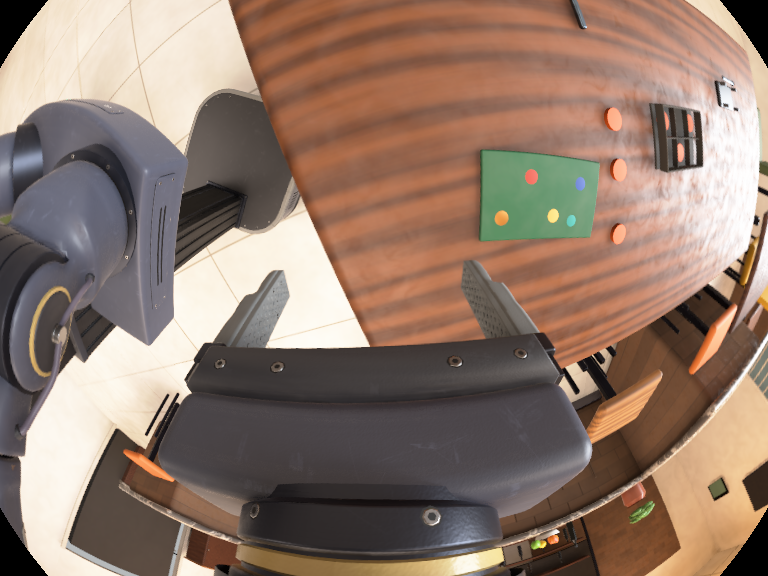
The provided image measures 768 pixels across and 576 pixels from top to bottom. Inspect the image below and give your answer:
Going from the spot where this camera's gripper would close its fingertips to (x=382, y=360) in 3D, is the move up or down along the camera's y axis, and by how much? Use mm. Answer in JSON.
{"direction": "down", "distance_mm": 26}

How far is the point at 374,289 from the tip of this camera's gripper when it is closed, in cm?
20.6

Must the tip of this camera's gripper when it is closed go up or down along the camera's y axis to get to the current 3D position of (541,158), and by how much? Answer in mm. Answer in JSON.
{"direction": "up", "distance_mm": 160}

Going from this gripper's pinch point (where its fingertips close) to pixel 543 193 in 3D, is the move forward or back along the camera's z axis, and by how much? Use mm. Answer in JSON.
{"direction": "forward", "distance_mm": 131}

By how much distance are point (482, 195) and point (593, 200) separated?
0.19 m

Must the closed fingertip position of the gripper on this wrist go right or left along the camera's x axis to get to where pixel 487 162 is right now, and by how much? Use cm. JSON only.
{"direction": "right", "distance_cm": 13.0}

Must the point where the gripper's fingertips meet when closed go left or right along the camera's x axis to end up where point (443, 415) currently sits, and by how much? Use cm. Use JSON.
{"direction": "right", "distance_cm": 2.0}

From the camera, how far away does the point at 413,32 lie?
20.2 cm

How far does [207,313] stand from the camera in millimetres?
1353

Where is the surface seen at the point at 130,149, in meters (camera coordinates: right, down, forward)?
(-0.254, -0.139, 0.153)

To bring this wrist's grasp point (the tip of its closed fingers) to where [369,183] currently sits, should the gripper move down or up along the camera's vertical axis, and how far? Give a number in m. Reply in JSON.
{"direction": "up", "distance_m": 0.117}

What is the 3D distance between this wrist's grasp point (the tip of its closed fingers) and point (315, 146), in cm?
20.5

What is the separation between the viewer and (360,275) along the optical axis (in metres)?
0.36

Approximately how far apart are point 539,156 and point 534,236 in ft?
0.36

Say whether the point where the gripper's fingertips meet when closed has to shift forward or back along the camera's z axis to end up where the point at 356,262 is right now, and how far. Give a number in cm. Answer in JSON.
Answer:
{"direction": "forward", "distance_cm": 18.5}

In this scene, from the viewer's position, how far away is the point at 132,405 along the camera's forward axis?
207.4 centimetres

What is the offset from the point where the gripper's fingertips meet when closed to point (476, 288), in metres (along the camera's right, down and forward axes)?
(0.056, 0.006, -0.027)

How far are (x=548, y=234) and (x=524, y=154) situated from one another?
0.12 m

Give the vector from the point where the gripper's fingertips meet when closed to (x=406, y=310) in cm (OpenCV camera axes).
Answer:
(3.9, 3.9, 22.5)

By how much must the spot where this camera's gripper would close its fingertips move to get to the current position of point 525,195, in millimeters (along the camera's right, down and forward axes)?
(189, -114, 134)
